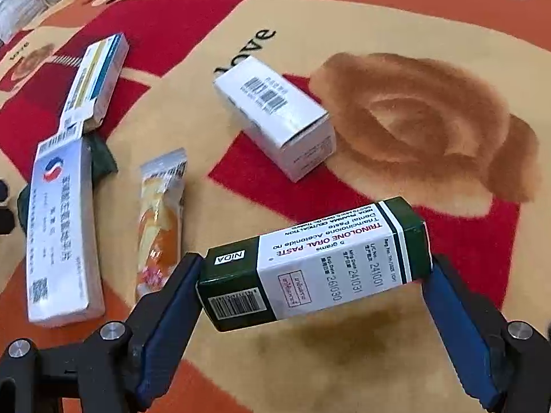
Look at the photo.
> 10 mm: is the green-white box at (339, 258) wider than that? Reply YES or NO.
YES
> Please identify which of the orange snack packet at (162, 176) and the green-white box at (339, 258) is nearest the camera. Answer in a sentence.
Comparing the orange snack packet at (162, 176) and the green-white box at (339, 258), the smaller distance from the camera belongs to the green-white box.
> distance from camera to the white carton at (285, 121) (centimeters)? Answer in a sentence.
The white carton at (285, 121) appears at a camera distance of 15.9 cm.
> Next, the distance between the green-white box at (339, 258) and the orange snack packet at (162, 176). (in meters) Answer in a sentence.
Measured in 3D, the distance from the green-white box at (339, 258) to the orange snack packet at (162, 176) is 0.114 m.
